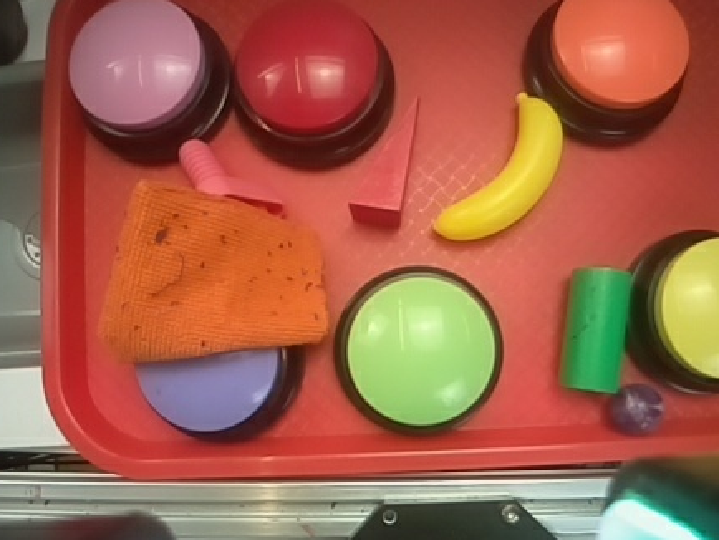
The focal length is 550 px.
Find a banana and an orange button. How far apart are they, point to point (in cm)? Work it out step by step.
Banana: pixel (511, 196), depth ≈ 27.5 cm
Orange button: pixel (620, 37), depth ≈ 26.5 cm
Gap across the image ≈ 9.7 cm
Depth gap = 27.5 − 26.5 = 1.0 cm
Total distance = √(gap across the image² + depth gap²) = √(9.7² + 1.0²) = 9.8 cm
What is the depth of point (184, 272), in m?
0.23
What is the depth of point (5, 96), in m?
0.31
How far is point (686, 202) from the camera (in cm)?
30.1
